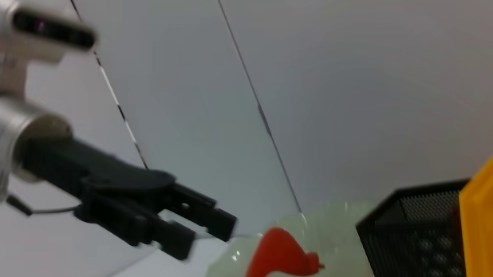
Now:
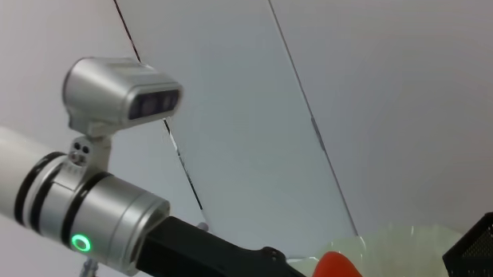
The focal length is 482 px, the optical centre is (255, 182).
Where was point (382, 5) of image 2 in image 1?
[318, 2]
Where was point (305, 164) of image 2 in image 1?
[254, 147]
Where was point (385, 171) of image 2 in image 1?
[324, 154]
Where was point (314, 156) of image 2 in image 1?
[261, 140]
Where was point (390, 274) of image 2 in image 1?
[327, 246]
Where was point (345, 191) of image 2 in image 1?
[290, 172]
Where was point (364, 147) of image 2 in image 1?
[305, 132]
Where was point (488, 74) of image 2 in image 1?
[408, 68]
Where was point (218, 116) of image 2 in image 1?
[172, 102]
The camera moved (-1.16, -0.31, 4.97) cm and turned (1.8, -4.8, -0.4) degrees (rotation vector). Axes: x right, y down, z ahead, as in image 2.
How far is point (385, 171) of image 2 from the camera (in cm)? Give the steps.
Same point in image 1: (324, 154)
Lens distortion: small
Without the rotation = (324, 154) rotated by (-1.8, 4.8, 0.4) degrees = (366, 169)
Parallax in x = 366 - 385 = -19 px
Pixels from centre = 366 - 255 = 111 px
Depth = (focal length * move right - pixels from centre * move ahead) / parallax = (482 * (-1.16) - 111 * 4.97) / (-19) = (-559.12 - 551.67) / (-19) = -1110.79 / (-19) = 58.5 cm
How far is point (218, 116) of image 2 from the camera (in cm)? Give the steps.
Same point in image 1: (172, 102)
Lens distortion: small
Without the rotation = (172, 102) rotated by (-1.8, 4.8, 0.4) degrees = (214, 118)
Parallax in x = 214 - 218 = -4 px, too small to triangulate
Depth by eye ~ 81.6 cm
